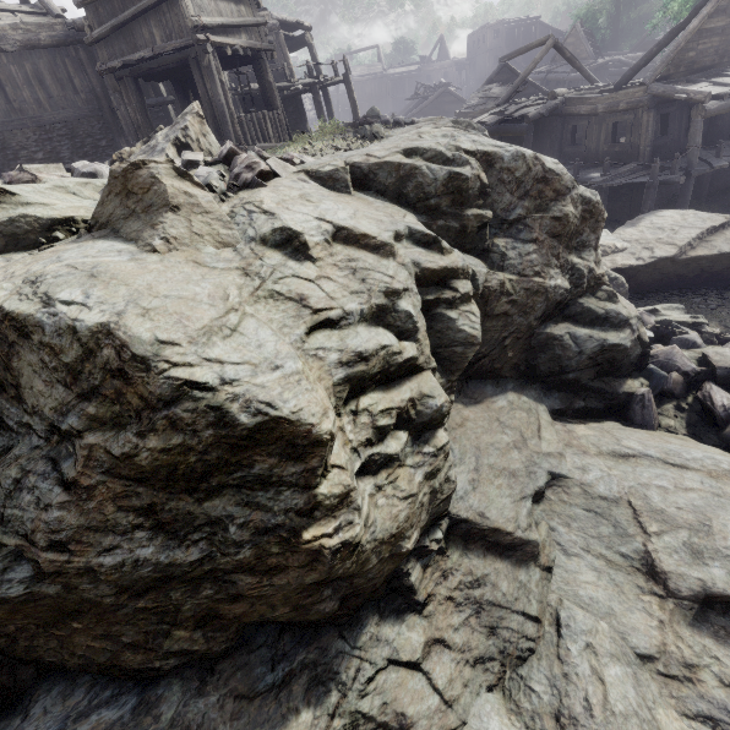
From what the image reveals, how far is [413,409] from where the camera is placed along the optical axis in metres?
4.40

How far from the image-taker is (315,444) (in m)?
2.93

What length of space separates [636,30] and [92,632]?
226 feet

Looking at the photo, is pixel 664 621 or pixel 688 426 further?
pixel 688 426

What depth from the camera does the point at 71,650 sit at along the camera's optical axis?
3482 millimetres

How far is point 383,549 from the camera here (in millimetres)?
3833

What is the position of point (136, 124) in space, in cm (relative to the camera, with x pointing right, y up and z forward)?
(-719, 758, 1219)

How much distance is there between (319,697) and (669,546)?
493 cm

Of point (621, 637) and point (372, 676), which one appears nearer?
point (372, 676)

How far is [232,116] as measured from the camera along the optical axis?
1137cm

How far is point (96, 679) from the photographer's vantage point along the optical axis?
3.69 m

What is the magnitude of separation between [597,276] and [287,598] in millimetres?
8751

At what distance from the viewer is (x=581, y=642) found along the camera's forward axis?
468 cm

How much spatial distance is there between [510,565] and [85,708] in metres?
4.81

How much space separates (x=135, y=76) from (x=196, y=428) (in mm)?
14347

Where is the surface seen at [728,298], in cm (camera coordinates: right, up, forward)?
(1215, 225, 1308)

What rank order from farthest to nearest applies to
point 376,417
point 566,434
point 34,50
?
1. point 34,50
2. point 566,434
3. point 376,417

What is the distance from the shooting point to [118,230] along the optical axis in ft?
12.4

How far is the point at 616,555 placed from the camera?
5.59 meters

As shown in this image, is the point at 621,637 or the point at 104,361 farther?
the point at 621,637

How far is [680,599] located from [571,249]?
624cm

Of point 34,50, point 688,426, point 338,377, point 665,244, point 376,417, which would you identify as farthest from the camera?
point 34,50

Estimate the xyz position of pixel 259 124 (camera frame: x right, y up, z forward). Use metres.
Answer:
(-3.38, 7.70, 12.37)
